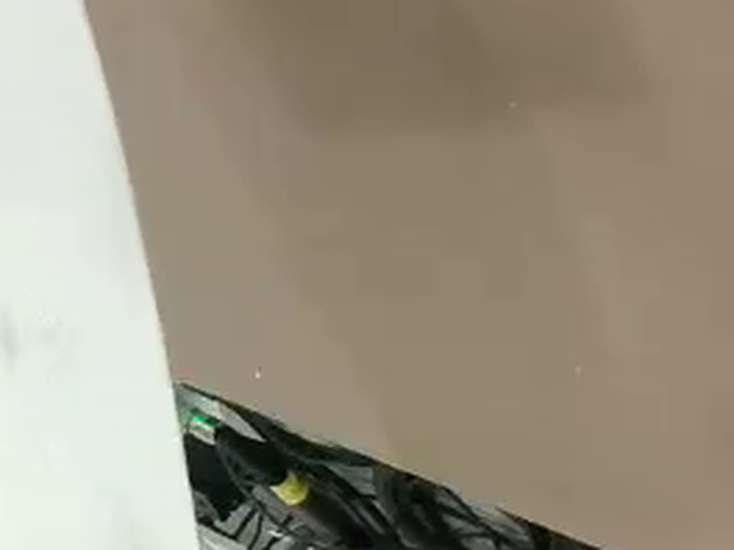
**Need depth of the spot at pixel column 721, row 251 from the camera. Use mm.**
315

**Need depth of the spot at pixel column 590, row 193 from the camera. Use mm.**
331

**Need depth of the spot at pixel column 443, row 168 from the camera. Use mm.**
364

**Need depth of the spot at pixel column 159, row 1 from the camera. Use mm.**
379

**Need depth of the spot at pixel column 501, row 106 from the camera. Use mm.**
325

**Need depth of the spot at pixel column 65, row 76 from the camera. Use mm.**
180

